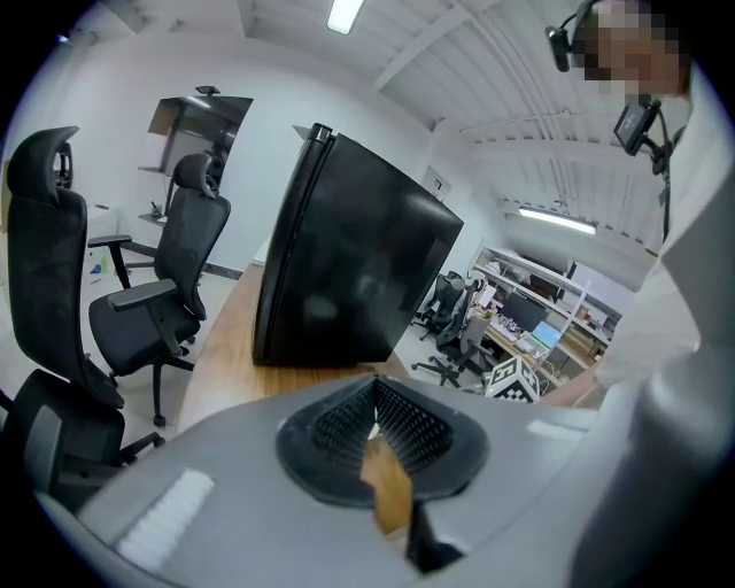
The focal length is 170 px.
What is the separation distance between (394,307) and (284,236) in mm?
284

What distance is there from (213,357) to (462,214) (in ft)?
10.05

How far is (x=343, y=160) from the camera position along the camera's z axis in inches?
8.77

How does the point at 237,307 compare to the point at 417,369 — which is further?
the point at 417,369

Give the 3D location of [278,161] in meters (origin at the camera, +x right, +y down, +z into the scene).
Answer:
(-0.909, -1.298, 1.370)

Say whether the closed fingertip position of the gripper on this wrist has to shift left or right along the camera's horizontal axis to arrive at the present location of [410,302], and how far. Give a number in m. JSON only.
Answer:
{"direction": "right", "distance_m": 0.094}

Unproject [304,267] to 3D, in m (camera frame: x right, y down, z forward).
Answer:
(-0.111, -0.043, 0.285)

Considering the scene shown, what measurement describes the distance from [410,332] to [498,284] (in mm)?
1933

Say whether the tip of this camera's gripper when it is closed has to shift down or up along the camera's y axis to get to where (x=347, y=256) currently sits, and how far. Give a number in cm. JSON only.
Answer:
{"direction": "up", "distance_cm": 11.6}

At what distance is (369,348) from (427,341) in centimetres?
225.6

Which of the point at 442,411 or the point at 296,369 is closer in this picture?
the point at 442,411

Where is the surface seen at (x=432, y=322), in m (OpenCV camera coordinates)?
(0.945, 0.461, 2.537)

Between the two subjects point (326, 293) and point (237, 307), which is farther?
point (237, 307)

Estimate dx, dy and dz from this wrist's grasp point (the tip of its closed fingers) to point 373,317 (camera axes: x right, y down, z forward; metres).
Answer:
(0.001, 0.008, 0.298)

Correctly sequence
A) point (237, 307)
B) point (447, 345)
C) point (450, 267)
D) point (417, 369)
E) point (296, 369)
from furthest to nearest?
point (450, 267)
point (417, 369)
point (447, 345)
point (237, 307)
point (296, 369)

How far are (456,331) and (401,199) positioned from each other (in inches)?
59.87

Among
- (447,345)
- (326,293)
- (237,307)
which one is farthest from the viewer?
(447,345)

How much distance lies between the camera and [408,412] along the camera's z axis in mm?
77

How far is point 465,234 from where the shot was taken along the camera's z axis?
2615mm

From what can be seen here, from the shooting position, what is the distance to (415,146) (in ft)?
5.65

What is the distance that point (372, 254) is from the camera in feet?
1.06

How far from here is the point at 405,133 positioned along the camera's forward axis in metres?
1.62

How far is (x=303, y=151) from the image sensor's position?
20.8 cm

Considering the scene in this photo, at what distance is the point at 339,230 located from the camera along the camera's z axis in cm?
27.7

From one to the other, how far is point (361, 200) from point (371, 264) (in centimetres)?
12.0

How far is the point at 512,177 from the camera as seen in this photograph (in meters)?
1.93

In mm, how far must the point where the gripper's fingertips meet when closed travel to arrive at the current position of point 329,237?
232
